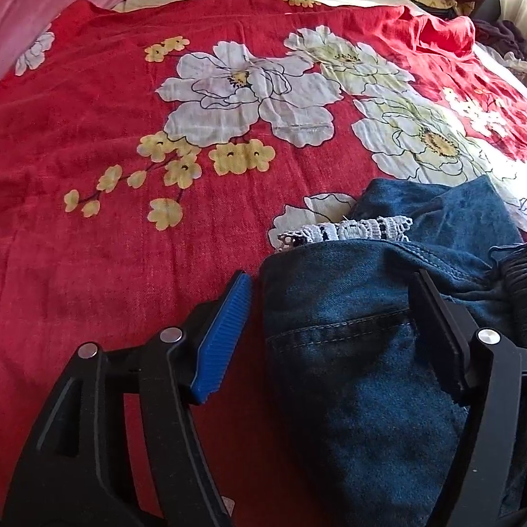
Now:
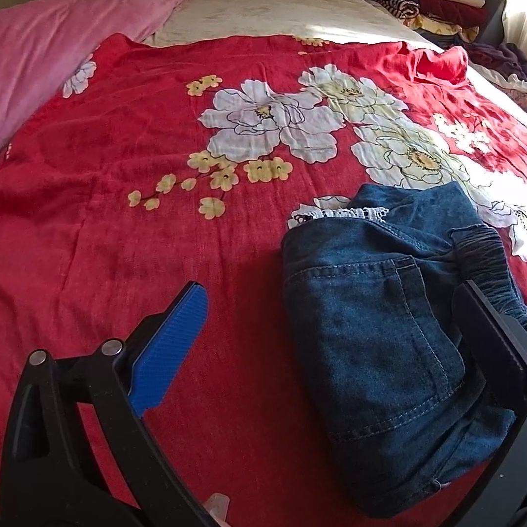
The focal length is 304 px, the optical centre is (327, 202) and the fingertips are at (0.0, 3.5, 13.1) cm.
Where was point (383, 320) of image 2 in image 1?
[414, 395]
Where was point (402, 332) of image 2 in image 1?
[440, 410]
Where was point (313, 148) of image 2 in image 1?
[303, 126]
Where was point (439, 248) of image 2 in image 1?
[476, 273]
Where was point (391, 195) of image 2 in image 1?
[409, 193]
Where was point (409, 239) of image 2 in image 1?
[442, 266]
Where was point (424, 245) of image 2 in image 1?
[460, 271]
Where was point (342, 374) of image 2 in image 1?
[357, 475]
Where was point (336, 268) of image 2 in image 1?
[345, 326]
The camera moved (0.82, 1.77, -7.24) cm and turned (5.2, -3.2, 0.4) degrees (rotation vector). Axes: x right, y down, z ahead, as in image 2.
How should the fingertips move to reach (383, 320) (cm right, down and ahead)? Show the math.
Match in image 1: (414, 395)
Lens distortion: too large to triangulate
Depth by eye ≈ 16.0 cm
Right of the camera ≈ 3.2 cm
Down from the camera ≈ 6.6 cm
Offset = (right, down, depth) − fingertips = (3.2, 6.6, 16.0) − (0.0, 3.5, 13.1) = (3.2, 3.1, 2.9) cm
Is that point where the fingertips would close? no
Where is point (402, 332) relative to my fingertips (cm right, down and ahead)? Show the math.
Match in image 1: (440, 410)
Lens distortion: too large to triangulate
Depth by eye ≈ 15.5 cm
Right of the camera ≈ 4.2 cm
Down from the camera ≈ 7.3 cm
Offset = (right, down, depth) − fingertips = (4.2, 7.3, 15.5) − (0.0, 3.5, 13.1) = (4.2, 3.8, 2.4) cm
Is that point where the fingertips would close? no
